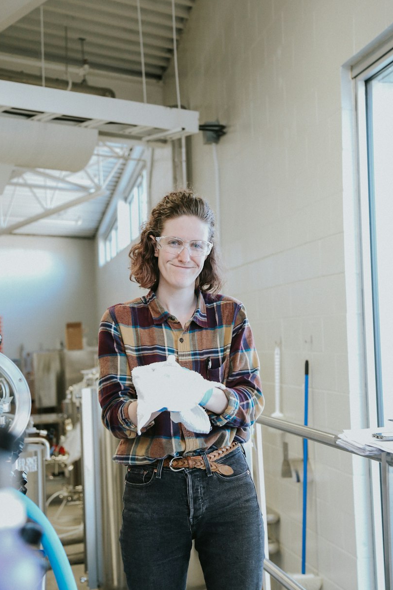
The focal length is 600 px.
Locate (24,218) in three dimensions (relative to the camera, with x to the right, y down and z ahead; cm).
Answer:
(-301, -134, 1040)

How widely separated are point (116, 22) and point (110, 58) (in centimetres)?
64

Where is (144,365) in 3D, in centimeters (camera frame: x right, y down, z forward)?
(-10, 14, 116)

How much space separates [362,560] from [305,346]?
0.87 m

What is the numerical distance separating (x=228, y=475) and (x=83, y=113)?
2.67 metres

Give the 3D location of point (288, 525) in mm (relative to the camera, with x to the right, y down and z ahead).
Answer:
(434, 1090, 2794)

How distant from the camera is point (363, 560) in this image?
2.13 meters

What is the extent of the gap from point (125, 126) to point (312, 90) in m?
1.53

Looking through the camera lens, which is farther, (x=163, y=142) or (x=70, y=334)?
(x=70, y=334)

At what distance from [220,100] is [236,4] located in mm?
531

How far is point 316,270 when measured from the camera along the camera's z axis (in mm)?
2434

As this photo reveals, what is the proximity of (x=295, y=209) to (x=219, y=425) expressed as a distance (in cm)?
167

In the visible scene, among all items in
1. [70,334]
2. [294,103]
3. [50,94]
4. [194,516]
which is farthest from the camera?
[70,334]

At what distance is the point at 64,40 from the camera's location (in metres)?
4.67

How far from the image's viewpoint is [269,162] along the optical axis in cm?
295

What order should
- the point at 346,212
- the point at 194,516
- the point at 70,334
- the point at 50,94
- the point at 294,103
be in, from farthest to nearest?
the point at 70,334 → the point at 50,94 → the point at 294,103 → the point at 346,212 → the point at 194,516

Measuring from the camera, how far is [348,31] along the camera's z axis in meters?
2.15

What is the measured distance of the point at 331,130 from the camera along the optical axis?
7.54 feet

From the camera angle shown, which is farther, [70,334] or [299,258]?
[70,334]

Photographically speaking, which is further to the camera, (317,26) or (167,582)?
(317,26)

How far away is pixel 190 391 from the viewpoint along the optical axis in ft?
3.48

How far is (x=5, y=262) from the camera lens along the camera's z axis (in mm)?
11500

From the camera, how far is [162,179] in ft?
17.5
